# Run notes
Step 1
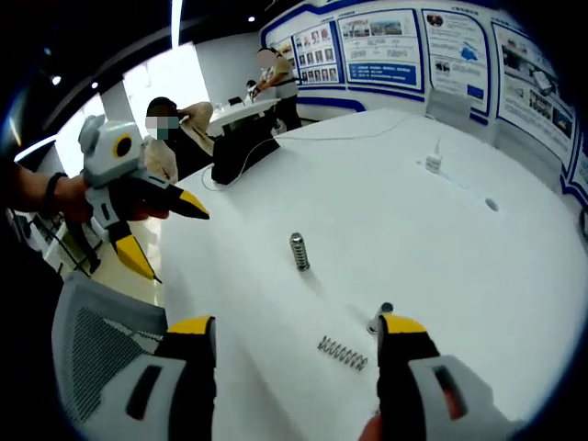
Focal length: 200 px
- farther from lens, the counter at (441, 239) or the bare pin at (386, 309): the counter
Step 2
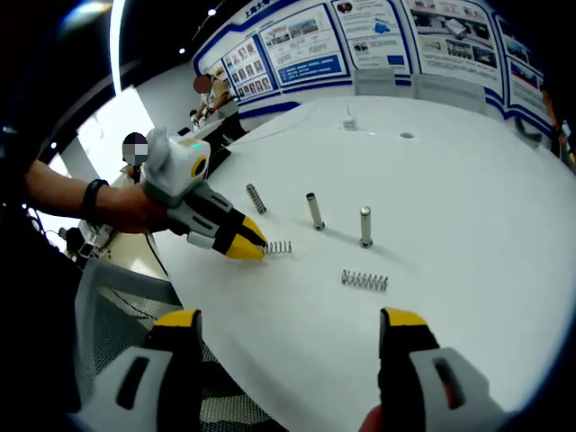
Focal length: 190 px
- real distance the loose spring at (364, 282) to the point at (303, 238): 11 centimeters
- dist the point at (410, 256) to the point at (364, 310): 9 centimeters
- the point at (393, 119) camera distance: 50 centimeters
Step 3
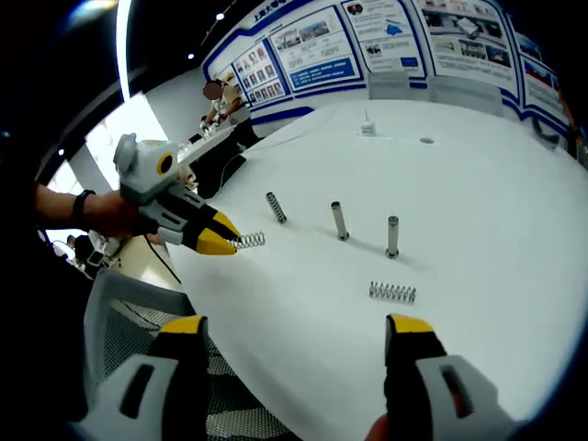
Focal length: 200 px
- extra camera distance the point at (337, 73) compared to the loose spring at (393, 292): 158 centimeters
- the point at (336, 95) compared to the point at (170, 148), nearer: the point at (170, 148)
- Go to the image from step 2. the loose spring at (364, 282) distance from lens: 19 centimeters
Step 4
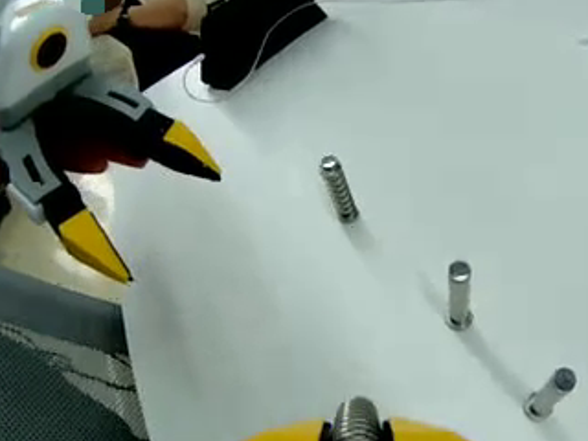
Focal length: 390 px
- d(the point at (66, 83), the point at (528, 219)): 33 centimeters
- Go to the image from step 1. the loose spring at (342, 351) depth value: 16 centimeters
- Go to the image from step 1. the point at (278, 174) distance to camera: 44 centimeters
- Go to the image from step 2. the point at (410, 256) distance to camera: 19 centimeters
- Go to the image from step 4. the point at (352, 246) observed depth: 28 centimeters
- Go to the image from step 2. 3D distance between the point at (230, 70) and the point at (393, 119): 349 centimeters
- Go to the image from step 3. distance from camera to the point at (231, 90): 179 centimeters
